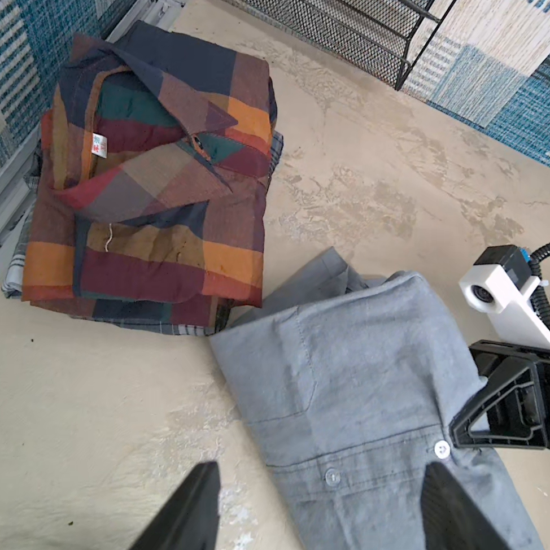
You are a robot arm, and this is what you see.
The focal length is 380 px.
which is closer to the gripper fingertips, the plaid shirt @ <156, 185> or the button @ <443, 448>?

button

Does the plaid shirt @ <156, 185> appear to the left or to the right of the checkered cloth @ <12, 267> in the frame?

right

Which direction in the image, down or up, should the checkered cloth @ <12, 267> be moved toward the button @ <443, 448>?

down

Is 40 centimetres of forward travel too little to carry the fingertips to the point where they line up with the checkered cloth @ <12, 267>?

No.

